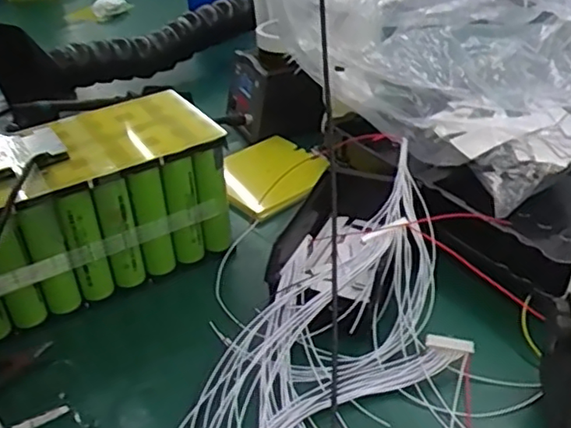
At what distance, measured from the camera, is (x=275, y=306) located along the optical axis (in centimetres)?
53.3

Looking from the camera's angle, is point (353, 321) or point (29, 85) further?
point (29, 85)

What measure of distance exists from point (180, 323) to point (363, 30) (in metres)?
0.383

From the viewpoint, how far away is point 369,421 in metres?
0.480

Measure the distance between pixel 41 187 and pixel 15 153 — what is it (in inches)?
1.77

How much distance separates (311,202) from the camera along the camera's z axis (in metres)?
0.642

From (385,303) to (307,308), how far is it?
0.071 metres

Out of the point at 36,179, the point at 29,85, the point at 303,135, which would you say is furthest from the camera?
the point at 29,85

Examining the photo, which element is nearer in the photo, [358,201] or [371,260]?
[371,260]

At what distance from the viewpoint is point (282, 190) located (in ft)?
2.330

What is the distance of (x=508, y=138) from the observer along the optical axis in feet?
2.071

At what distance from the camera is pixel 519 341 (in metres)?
0.524

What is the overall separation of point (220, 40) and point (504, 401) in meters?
0.847

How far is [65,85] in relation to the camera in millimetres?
946

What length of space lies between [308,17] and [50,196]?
13.54 inches

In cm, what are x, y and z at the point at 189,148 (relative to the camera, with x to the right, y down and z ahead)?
(-9.1, -6.2, 57.4)

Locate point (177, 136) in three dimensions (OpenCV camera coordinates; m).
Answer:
(-0.104, -0.075, 0.588)

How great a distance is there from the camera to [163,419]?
48.3 cm

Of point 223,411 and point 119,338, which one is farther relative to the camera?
point 119,338

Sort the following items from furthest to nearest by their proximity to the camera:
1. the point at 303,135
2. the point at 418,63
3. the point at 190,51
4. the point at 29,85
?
the point at 190,51
the point at 29,85
the point at 303,135
the point at 418,63

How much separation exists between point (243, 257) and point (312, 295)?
0.484 ft

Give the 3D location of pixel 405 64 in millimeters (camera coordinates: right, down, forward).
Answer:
(114, -142, 585)

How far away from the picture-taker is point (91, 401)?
1.662 feet
